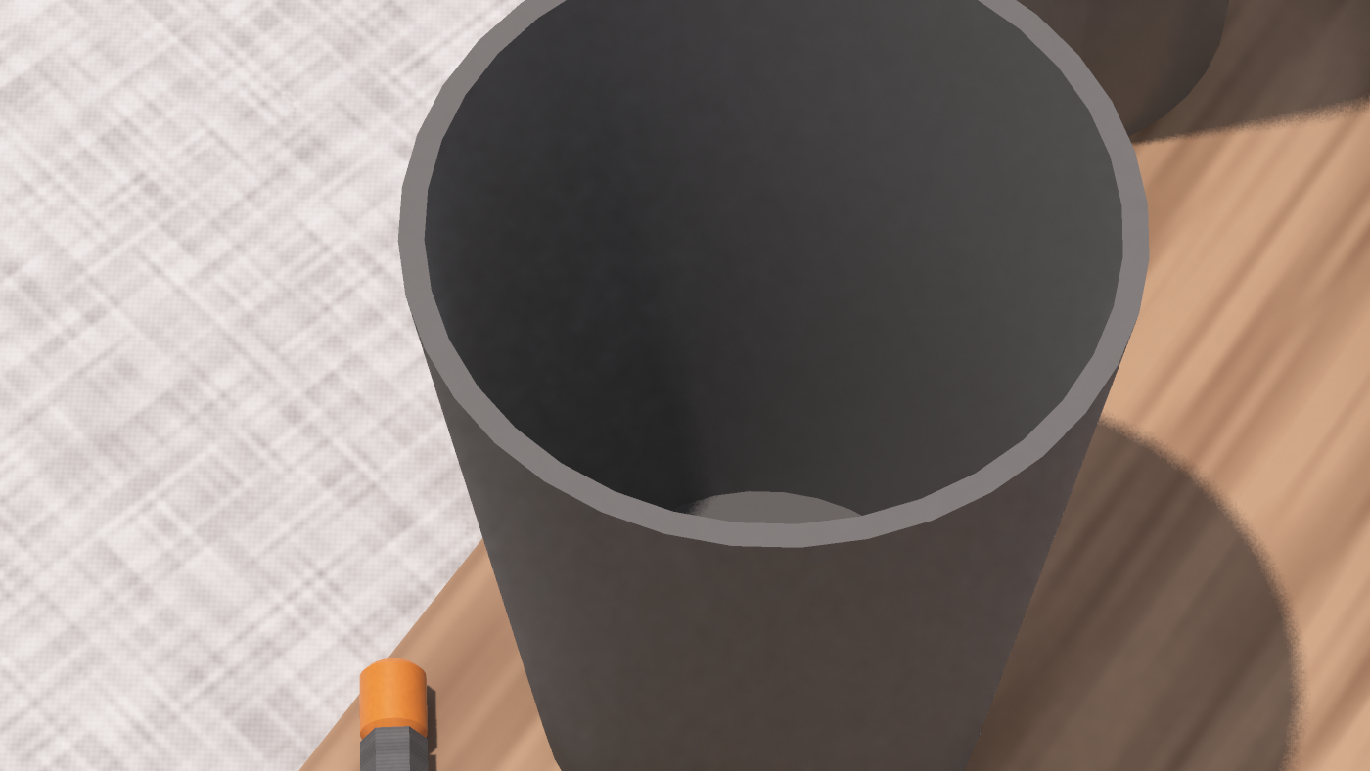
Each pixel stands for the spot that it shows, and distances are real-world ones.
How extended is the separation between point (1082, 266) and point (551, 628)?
7.7 centimetres

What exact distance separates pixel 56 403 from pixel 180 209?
0.118 ft

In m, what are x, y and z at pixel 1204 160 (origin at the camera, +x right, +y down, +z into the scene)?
(0.075, -0.032, 0.675)

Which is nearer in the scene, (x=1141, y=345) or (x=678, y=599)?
(x=678, y=599)

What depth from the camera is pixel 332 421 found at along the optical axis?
654 mm

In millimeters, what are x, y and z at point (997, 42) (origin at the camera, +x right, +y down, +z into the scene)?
(37, -41, 556)

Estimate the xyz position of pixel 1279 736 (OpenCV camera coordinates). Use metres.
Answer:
(0.079, 0.047, 0.626)

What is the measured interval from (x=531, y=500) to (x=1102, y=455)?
142 millimetres

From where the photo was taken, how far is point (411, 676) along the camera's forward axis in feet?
2.039

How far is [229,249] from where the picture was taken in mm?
669

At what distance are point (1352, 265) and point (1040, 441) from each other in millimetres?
156

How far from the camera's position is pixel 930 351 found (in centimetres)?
60.5

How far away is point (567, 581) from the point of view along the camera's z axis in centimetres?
54.3

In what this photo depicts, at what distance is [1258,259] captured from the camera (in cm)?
66.6

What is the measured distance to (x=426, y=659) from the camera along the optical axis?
632 mm

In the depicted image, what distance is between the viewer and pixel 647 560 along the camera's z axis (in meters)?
0.524

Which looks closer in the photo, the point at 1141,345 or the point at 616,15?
the point at 616,15

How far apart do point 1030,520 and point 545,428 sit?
0.283 feet

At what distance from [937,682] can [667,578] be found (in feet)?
0.175

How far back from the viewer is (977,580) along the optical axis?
54.3cm

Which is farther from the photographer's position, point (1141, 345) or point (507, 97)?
point (1141, 345)
